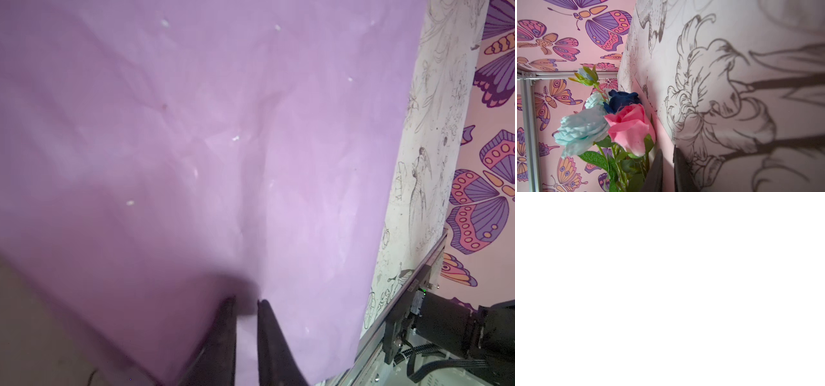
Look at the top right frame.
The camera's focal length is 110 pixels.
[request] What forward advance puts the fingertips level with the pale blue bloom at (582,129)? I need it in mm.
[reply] 33
